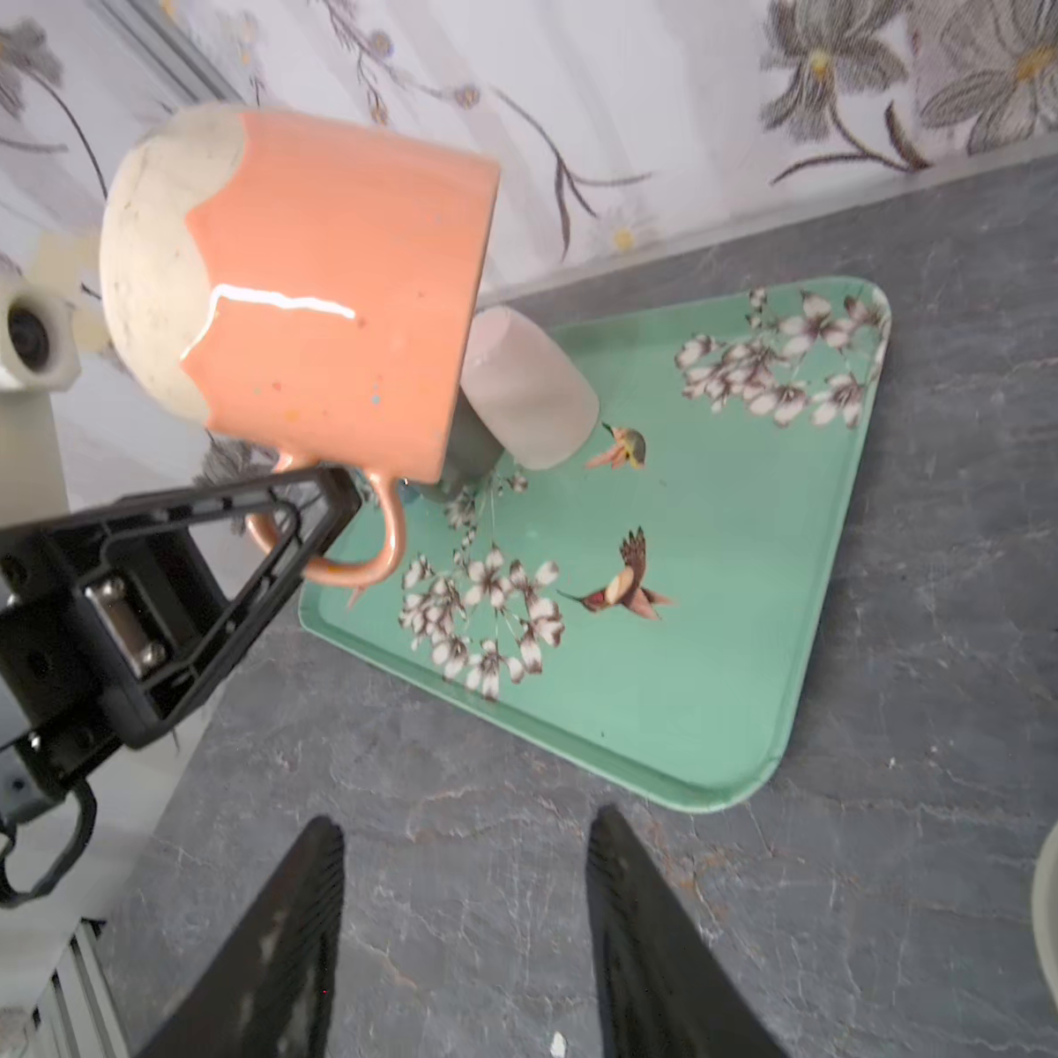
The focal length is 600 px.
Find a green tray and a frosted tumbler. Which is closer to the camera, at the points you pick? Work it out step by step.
Green tray: pixel (693, 686), depth ≈ 31.6 cm
Frosted tumbler: pixel (530, 404), depth ≈ 42.7 cm
Compare the depths: 31.6 < 42.7
Closer: green tray
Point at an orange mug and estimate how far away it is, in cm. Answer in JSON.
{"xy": [318, 302], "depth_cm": 14.4}
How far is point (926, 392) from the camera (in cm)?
31.7
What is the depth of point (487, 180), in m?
0.149
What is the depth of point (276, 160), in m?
0.143
